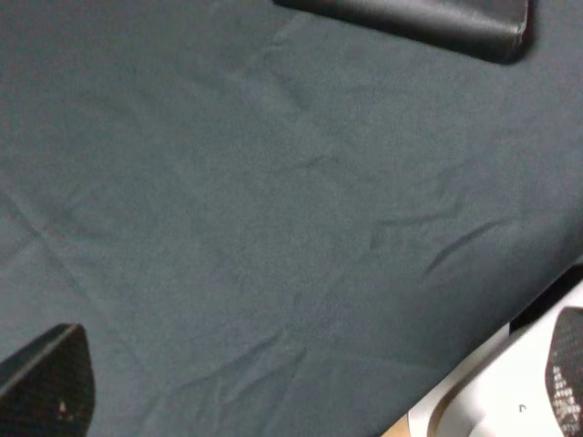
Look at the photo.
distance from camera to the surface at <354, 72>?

about 39.6cm

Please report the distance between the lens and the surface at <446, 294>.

about 36.6cm

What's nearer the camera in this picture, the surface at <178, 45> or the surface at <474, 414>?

the surface at <474, 414>

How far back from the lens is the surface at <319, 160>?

about 38.8cm

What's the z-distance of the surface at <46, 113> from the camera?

about 41.1cm

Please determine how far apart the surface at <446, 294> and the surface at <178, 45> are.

about 26.0cm

